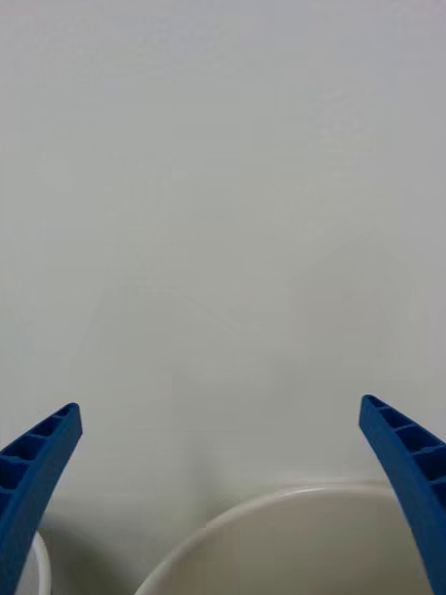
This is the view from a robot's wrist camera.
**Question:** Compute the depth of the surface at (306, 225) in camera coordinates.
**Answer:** 24.1 centimeters

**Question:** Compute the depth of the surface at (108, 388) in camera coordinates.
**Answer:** 27.5 centimeters

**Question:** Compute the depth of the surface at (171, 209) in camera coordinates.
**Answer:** 25.2 centimeters

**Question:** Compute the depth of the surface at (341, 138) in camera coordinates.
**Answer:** 23.1 centimeters

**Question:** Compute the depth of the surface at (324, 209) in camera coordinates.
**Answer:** 23.8 centimeters

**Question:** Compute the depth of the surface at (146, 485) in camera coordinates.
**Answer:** 29.0 centimeters

